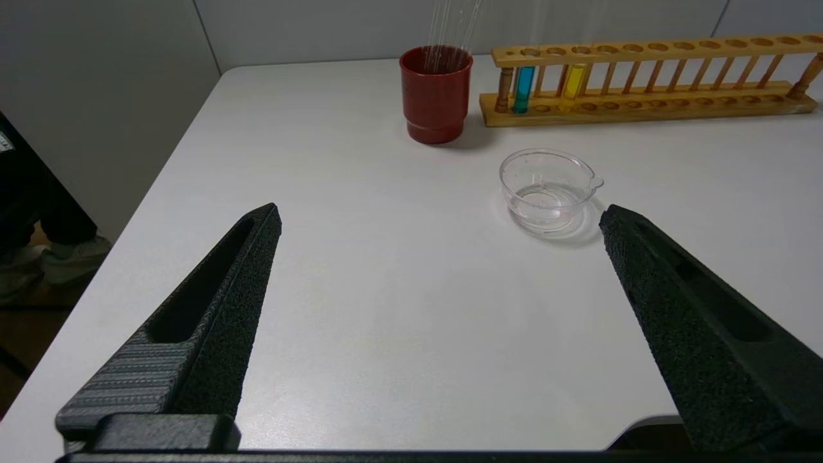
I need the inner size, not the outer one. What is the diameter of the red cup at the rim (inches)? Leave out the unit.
3
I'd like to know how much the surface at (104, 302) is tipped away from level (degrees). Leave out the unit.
0
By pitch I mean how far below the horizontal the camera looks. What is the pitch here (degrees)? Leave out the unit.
47
